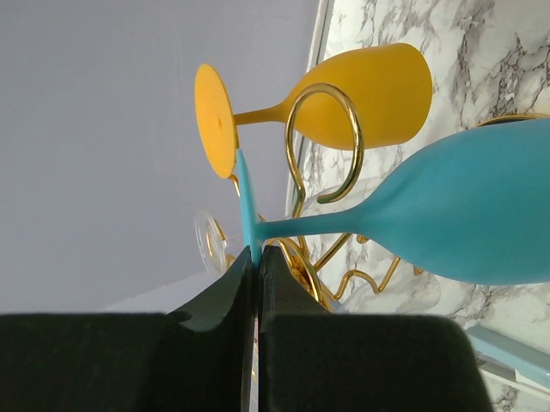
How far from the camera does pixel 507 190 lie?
0.130m

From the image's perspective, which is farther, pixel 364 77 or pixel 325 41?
pixel 325 41

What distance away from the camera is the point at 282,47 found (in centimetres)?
56.8

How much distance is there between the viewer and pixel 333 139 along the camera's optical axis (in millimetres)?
262

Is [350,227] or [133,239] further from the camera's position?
[133,239]

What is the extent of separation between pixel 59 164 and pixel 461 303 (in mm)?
597

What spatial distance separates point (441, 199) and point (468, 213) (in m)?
0.011

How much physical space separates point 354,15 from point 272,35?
0.134 meters

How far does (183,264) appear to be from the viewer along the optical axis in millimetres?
734

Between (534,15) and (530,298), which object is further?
(530,298)

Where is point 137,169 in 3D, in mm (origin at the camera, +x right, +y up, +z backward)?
(-233, 68, -555)

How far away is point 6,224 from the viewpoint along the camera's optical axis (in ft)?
1.619

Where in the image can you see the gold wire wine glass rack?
(323, 136)

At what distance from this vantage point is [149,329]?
32 millimetres

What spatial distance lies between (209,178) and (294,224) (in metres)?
0.521

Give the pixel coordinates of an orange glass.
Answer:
(360, 90)

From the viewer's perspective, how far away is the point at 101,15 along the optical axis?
41.5 centimetres

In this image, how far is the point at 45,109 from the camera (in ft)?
1.443

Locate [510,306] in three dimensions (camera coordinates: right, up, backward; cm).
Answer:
(27.3, -11.3, -39.1)

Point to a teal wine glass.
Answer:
(463, 225)
